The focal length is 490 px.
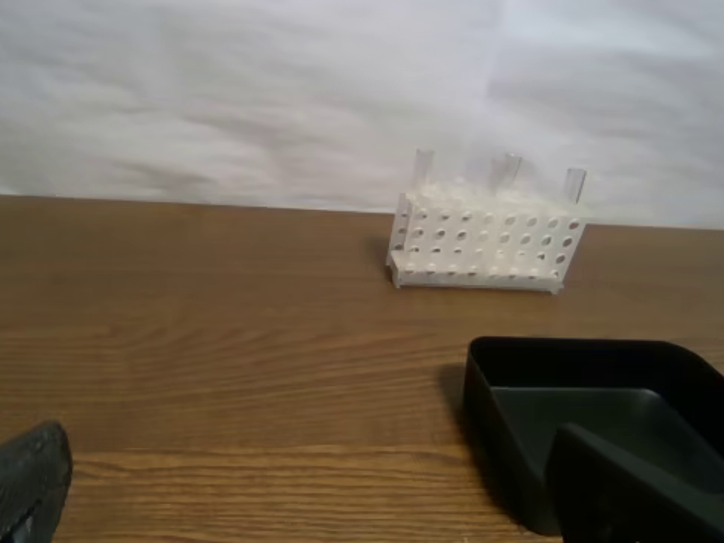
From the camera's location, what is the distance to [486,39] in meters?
0.576

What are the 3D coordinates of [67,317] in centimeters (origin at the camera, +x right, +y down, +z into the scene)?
(-24.2, 3.8, 37.5)

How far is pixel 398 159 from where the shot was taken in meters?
0.632

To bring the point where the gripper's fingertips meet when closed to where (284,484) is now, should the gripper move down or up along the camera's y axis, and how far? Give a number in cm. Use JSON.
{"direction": "down", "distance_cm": 8.9}

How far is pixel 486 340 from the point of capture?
0.361 metres

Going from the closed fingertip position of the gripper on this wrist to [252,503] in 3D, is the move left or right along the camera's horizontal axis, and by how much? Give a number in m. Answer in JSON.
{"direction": "left", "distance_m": 0.051}

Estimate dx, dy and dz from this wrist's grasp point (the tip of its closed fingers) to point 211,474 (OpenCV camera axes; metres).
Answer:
(-0.077, 0.084, 0.182)

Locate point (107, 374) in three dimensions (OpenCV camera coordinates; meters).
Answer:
(-0.182, 0.074, 0.331)

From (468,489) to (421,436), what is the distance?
0.146 feet

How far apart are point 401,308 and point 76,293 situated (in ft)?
0.973

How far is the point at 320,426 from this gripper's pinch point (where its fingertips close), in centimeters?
24.0

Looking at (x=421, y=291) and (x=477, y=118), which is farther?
(x=477, y=118)

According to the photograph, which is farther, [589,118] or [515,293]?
[589,118]

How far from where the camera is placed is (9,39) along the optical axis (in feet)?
1.565

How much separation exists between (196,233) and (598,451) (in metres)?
0.507

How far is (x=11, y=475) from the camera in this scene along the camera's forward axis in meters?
0.074

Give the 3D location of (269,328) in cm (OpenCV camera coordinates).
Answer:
(-7.9, 4.8, 40.9)

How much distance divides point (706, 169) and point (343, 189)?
506 millimetres

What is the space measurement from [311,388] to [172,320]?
13.6 centimetres

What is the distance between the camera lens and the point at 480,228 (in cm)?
48.2

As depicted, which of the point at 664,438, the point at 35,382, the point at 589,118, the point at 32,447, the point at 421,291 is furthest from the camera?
the point at 589,118

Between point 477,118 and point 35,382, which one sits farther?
point 477,118

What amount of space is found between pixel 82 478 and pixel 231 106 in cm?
43.2

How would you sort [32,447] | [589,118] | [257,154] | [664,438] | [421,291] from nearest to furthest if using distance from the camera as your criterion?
[32,447], [664,438], [421,291], [257,154], [589,118]

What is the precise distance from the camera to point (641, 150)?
2.266ft

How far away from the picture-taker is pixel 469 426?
351 mm

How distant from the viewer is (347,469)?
0.299 m
